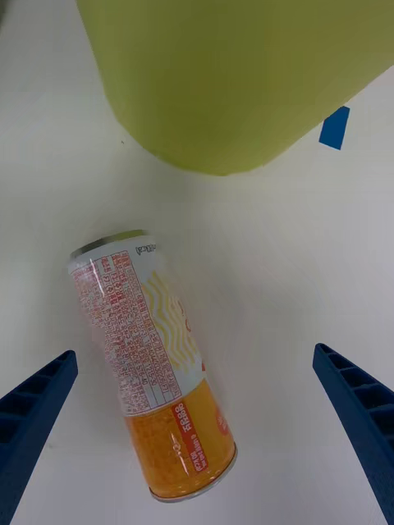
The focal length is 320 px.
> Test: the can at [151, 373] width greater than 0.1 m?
no
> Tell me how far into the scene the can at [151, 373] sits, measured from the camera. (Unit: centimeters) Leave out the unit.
15.4
